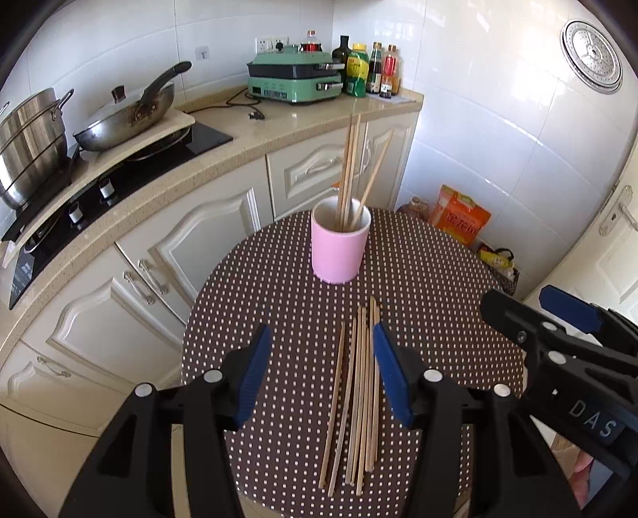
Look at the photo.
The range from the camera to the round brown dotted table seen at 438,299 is 0.39 m.
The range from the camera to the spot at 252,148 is 0.51 m.
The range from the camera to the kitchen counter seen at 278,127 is 0.59 m.
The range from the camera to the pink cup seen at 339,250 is 0.34 m.
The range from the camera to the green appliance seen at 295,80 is 0.62 m.
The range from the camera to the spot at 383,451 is 0.25 m.
